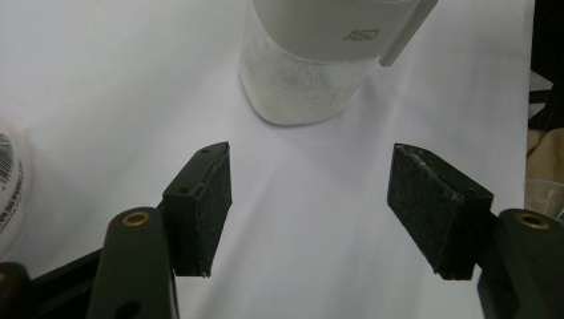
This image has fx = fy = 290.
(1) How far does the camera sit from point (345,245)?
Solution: 18.0 cm
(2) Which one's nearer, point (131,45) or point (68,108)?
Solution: point (68,108)
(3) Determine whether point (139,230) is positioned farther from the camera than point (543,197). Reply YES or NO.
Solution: NO
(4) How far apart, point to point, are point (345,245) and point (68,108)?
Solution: 19.0 cm
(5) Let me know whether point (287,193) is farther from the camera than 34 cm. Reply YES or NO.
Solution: NO
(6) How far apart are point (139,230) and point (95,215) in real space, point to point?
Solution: 11.5 cm
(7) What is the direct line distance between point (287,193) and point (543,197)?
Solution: 21.6 cm
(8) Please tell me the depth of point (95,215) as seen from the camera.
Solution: 15.4 cm
